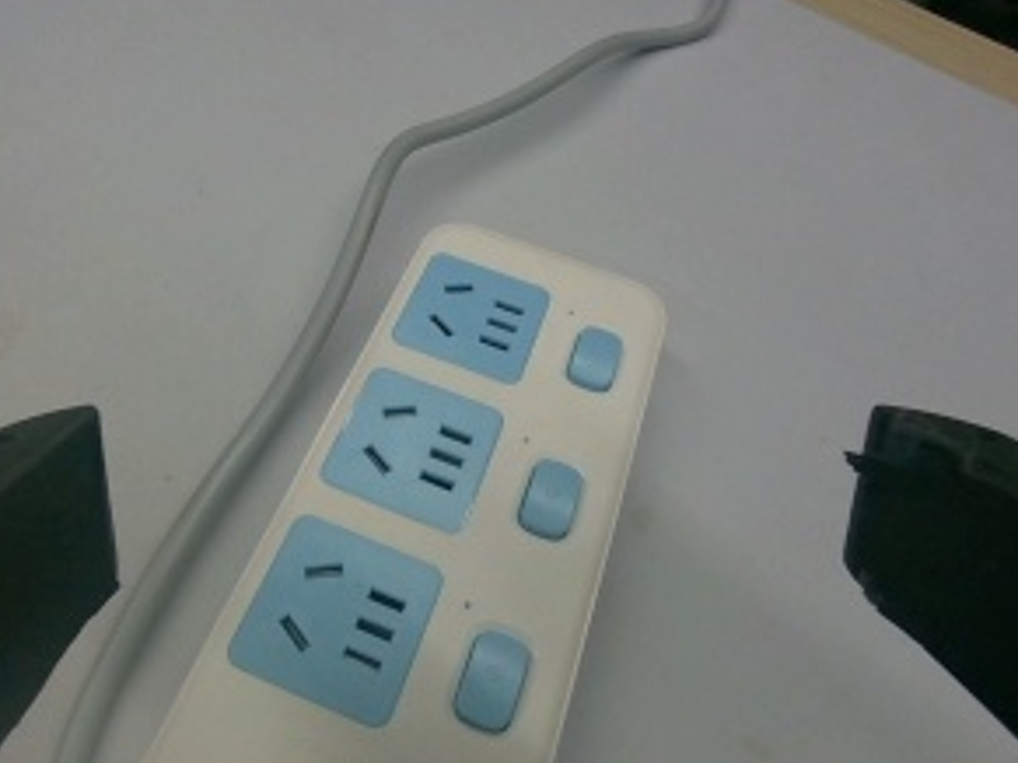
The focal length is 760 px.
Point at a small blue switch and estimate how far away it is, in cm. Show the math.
Location: (488, 698)
Edge pixels: (477, 725), (507, 635)
Size in the image = √((507 − 477)² + (725 − 635)²) = 95 px
Real size ≈ 1.8 cm
Depth = focal length × real size / size in the image = 760 × 1.8 / 95 = 14.4 cm
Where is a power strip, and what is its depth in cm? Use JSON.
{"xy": [379, 687], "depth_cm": 14.6}
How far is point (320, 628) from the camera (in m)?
0.151
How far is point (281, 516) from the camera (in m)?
0.165
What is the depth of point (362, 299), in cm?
23.5
